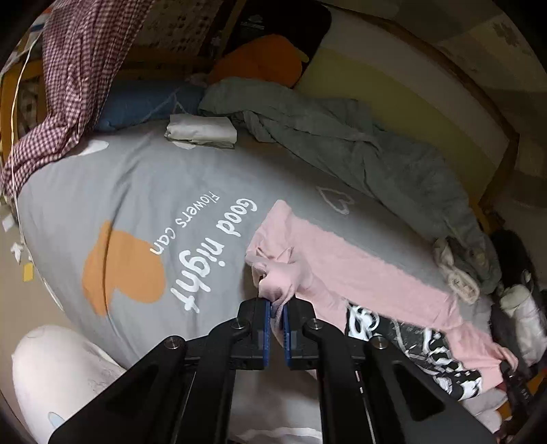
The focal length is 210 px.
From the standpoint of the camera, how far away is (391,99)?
87.5 centimetres

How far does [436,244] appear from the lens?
531 mm

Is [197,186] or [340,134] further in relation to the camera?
[340,134]

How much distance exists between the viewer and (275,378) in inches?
6.64

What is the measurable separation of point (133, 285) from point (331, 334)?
0.20 meters

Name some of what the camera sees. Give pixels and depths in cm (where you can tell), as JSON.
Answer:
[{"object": "folded white cloth", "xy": [202, 132], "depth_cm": 45.6}, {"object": "crumpled grey-green blanket", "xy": [359, 150], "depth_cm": 68.3}, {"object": "pink T-shirt", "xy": [359, 273]}, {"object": "grey bed cover", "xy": [144, 191], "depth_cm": 27.2}]

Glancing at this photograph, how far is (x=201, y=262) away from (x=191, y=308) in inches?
2.31

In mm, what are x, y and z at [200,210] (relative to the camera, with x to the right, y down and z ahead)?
(-104, -25, 292)

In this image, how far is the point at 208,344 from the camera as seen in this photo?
6.4 centimetres

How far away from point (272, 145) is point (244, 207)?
420 mm

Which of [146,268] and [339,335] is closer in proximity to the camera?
[339,335]

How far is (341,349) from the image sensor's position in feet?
0.20

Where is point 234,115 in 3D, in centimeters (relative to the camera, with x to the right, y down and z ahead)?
(-13.2, -39.7, 66.0)

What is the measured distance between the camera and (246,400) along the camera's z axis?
0.491 ft

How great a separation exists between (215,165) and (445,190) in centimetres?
95.2

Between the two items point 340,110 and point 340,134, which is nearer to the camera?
point 340,134

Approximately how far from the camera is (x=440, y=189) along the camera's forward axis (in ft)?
2.32

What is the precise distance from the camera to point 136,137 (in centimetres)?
38.6
